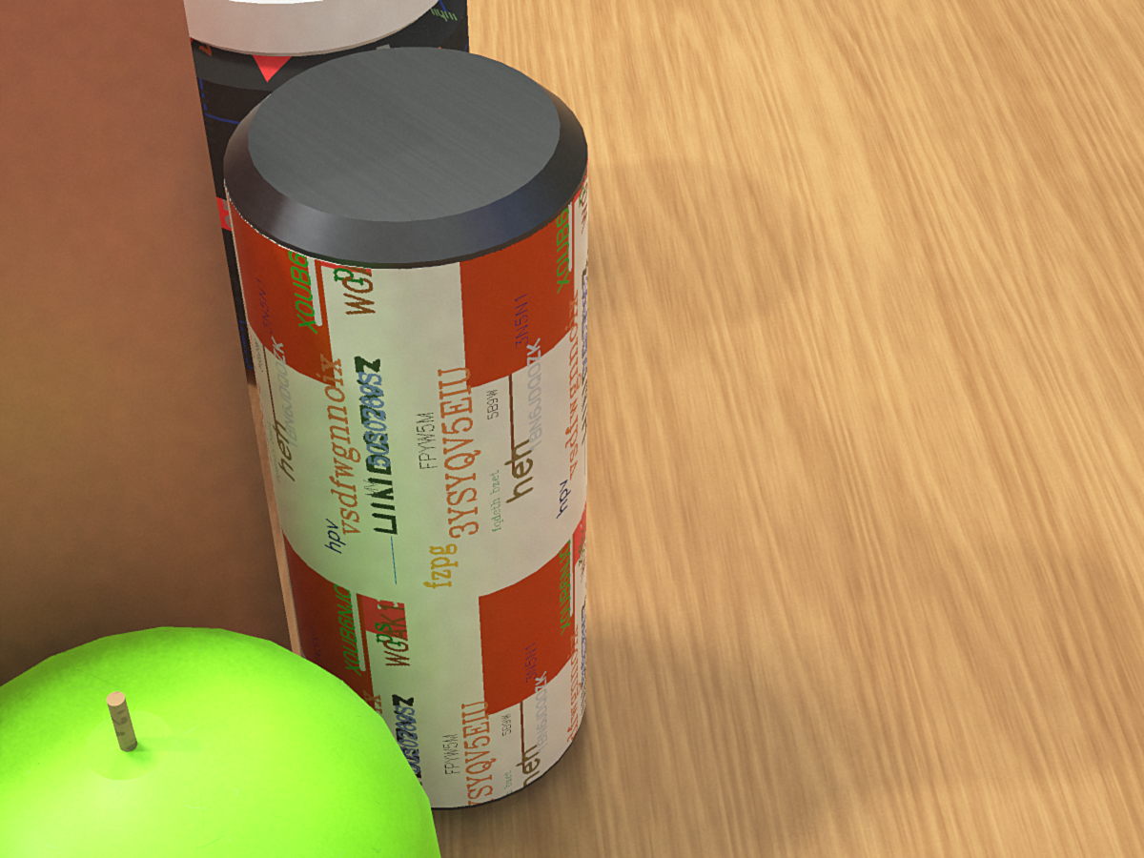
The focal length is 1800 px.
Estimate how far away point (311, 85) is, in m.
0.27
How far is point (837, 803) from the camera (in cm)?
33.5
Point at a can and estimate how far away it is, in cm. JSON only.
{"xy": [427, 397], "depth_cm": 26.0}
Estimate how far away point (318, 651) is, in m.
0.31
